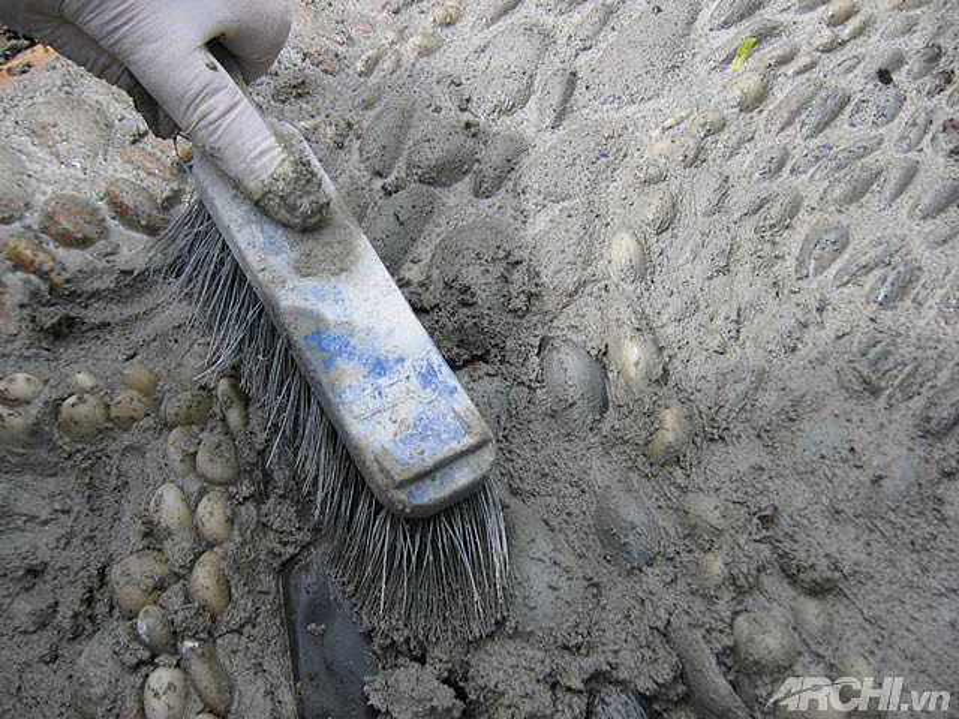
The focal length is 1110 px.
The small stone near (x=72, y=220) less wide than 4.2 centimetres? Yep
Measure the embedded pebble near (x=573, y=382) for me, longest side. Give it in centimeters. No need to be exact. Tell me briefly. Approximately 3 centimetres.
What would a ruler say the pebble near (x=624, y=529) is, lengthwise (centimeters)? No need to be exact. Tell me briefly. It's 3 centimetres long.
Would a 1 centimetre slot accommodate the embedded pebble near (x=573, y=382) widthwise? Nope
